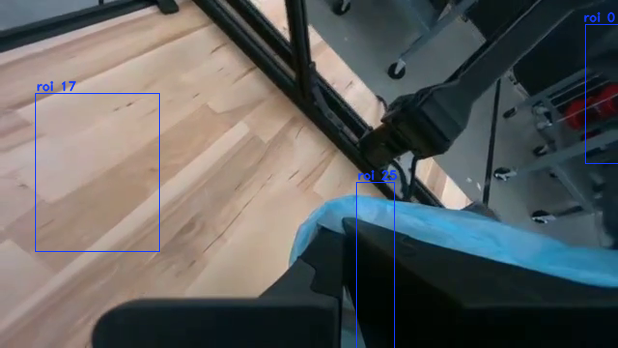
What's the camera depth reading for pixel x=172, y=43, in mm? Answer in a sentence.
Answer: That's 396 millimeters.
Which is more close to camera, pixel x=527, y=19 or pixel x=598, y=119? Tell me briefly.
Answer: Pixel x=527, y=19, it seems.
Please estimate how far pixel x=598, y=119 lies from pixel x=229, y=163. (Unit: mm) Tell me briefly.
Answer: Close to 4512 millimeters.
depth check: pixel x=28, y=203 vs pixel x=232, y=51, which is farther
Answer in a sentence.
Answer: It would be pixel x=232, y=51.
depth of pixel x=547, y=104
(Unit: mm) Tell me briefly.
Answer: Depth: 3468 millimeters.
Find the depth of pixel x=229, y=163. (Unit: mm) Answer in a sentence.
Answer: It's roughly 373 millimeters from the lens.
